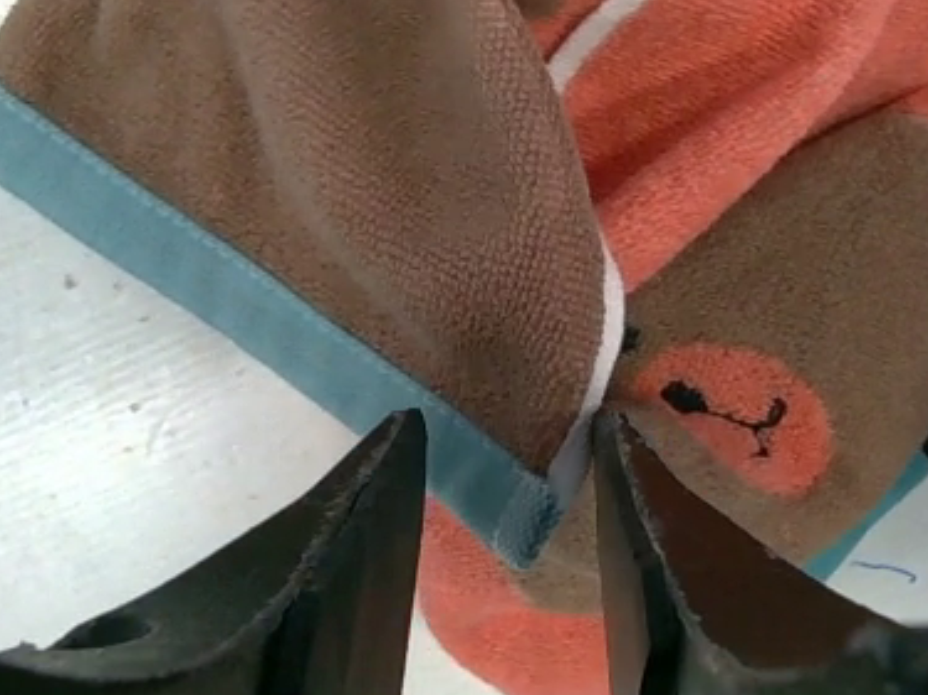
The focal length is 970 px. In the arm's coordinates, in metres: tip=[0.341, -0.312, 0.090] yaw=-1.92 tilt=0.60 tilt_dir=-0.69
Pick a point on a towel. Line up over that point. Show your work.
Towel: pixel (491, 43)
Spot straight below the gripper: (504, 400)
Offset right in the image ≈ 0.001 m
Offset up in the image ≈ 0.056 m
Image right, in the arm's axes = (cos(yaw), sin(yaw)) = (cos(-1.92), sin(-1.92)) = (-0.342, -0.940)
Image up, in the arm's axes = (-sin(yaw), cos(yaw)) = (0.940, -0.342)
Move = offset right × image right + offset up × image up = 0.001 × (-0.342, -0.940) + 0.056 × (0.940, -0.342) = (0.052, -0.020) m
Goal = tip + move = (0.341, -0.312) + (0.052, -0.020) = (0.393, -0.332) m
Distance to move = √(0.052² + (-0.020)²) = 0.056 m
Lined up before the move (within 0.02 m)? 0.056 ≥ 0.02, so no
